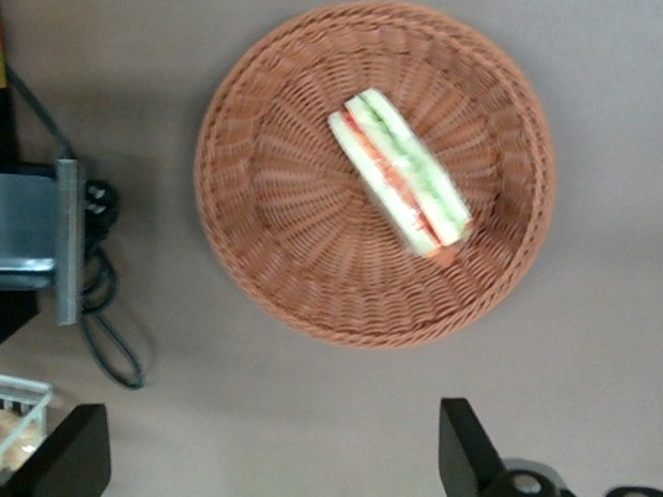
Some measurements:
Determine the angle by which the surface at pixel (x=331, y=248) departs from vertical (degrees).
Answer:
88
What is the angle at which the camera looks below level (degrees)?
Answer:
66
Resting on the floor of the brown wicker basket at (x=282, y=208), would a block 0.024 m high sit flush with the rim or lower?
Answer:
yes
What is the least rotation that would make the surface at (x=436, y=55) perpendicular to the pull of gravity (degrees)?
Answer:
62
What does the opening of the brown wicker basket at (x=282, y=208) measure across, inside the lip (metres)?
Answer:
0.275
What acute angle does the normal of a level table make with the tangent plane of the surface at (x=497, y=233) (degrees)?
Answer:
30
